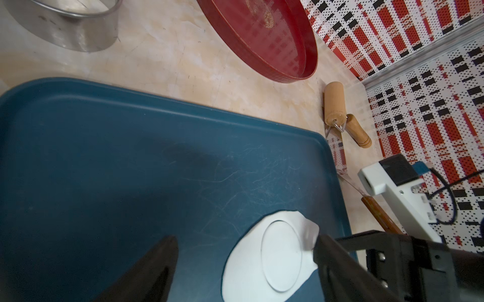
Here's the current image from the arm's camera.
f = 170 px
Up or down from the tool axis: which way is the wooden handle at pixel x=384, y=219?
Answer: In gripper coordinates, pointing straight at the wooden handle at pixel x=384, y=219 requires the gripper to move down.
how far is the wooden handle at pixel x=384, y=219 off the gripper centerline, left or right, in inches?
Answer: Maybe 8.6 inches right.
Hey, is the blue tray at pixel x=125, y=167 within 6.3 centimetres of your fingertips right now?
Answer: No.
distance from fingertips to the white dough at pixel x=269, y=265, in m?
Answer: About 0.105 metres from the white dough at pixel x=269, y=265.
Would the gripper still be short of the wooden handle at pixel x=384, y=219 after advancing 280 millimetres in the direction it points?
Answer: No.
